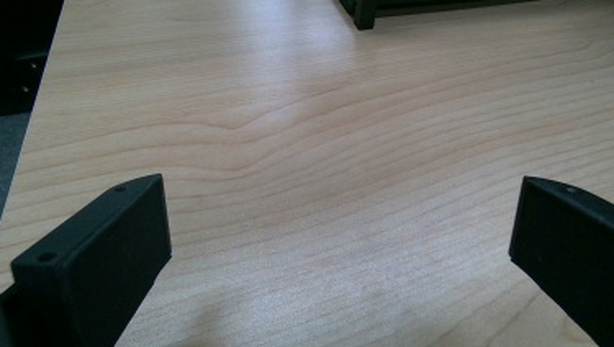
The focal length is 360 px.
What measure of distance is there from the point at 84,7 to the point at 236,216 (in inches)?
7.95

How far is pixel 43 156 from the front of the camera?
15.0cm

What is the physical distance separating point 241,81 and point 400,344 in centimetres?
14.0

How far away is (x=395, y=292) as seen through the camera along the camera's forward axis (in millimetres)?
117

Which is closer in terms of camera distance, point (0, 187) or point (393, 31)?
point (393, 31)

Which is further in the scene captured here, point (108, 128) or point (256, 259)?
point (108, 128)

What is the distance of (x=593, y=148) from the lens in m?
0.16

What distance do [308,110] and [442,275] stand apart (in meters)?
0.09

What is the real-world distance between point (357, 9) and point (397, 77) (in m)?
0.06

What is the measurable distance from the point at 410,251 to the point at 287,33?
0.498 feet

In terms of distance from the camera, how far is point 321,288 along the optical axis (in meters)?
0.12

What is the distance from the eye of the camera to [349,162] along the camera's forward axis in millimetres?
151

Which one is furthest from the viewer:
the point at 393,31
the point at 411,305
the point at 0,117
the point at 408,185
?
the point at 0,117

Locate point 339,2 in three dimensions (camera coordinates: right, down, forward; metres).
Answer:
(0.023, -0.118, 0.241)

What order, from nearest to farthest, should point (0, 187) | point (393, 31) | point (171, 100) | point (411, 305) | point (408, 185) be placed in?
point (411, 305) < point (408, 185) < point (171, 100) < point (393, 31) < point (0, 187)

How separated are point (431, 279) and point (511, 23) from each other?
0.635 ft

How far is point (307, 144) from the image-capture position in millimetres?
157

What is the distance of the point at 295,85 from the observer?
182 millimetres

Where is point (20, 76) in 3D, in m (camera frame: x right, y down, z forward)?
(-0.873, -0.297, 1.066)

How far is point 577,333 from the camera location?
0.360 feet

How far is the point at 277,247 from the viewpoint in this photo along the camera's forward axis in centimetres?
12.6

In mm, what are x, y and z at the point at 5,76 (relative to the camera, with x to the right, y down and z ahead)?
(-898, -290, 1043)
